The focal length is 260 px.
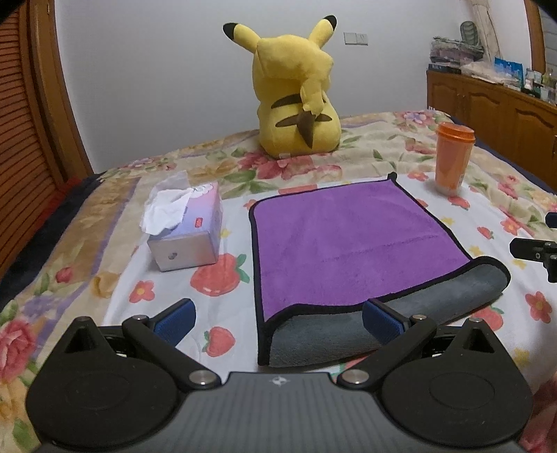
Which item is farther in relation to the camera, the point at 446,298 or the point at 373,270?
the point at 373,270

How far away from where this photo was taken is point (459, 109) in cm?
127.8

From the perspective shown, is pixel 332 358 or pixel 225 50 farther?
pixel 225 50

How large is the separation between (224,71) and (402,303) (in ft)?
5.346

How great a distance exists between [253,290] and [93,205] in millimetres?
559

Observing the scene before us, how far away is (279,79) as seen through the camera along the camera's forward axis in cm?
58.5

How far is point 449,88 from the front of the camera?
4.221 ft

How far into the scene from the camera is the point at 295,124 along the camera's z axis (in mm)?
621

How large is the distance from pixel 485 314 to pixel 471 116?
164.8cm

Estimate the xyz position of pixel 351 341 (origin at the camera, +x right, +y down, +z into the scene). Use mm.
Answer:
(64, 91, 217)

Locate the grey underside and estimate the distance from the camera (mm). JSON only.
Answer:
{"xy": [348, 331], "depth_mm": 222}

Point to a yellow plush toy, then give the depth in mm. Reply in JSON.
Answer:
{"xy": [296, 94], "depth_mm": 608}

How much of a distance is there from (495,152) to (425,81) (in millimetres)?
1273

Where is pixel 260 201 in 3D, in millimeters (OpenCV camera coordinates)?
(-39, -73, 474)

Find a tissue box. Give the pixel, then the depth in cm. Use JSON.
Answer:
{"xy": [188, 230], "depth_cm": 32.7}

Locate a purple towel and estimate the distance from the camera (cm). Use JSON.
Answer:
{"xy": [348, 240], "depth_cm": 35.7}

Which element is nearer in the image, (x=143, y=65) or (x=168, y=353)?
(x=168, y=353)

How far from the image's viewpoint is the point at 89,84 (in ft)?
3.708

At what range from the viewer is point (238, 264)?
348mm

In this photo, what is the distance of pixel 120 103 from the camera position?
1288 millimetres

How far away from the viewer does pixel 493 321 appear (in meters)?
0.214
